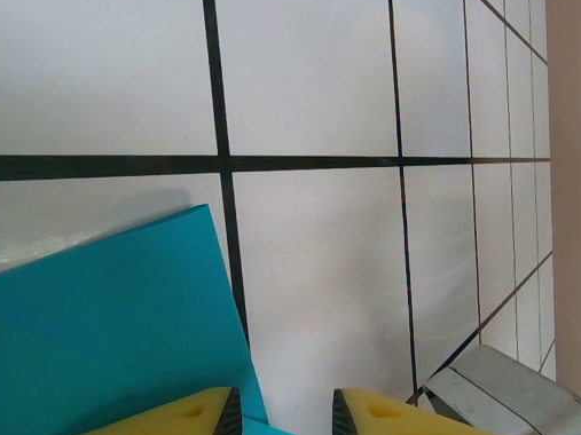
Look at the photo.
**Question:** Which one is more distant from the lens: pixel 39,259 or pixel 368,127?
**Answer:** pixel 368,127

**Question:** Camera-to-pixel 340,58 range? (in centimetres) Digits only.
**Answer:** 15.2

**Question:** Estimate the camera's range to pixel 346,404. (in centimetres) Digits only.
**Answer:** 8.0

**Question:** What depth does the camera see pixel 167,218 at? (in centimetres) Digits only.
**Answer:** 9.2

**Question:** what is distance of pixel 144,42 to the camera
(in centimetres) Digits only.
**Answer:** 9.1

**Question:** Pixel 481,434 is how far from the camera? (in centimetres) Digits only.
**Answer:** 6.9

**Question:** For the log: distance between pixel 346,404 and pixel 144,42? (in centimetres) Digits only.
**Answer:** 7.9

